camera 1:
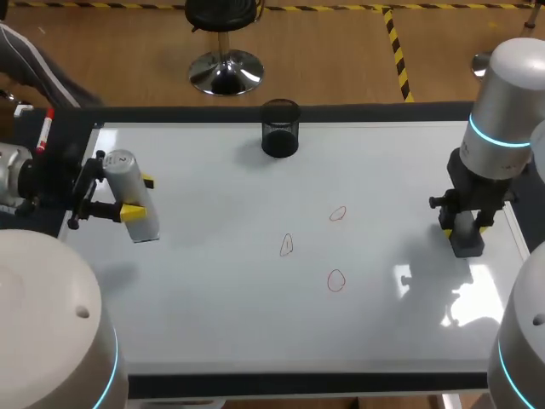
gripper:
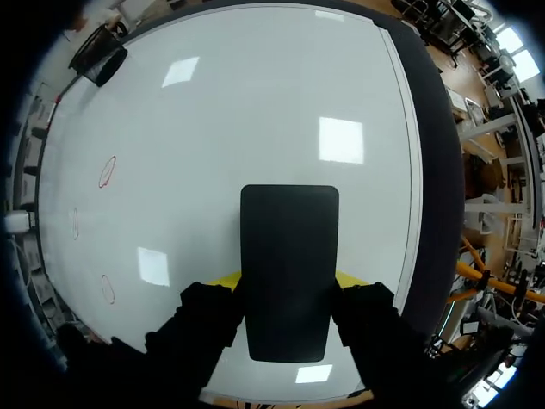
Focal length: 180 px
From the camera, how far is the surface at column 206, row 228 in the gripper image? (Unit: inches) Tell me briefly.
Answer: Looks like 5.5 inches.
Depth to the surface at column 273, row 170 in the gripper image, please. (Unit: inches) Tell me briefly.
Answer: Approximately 5.4 inches.
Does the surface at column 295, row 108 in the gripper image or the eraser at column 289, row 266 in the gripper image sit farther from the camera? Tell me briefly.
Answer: The surface at column 295, row 108 in the gripper image is farther.
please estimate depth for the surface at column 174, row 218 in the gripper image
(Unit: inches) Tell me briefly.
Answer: Roughly 5.6 inches.
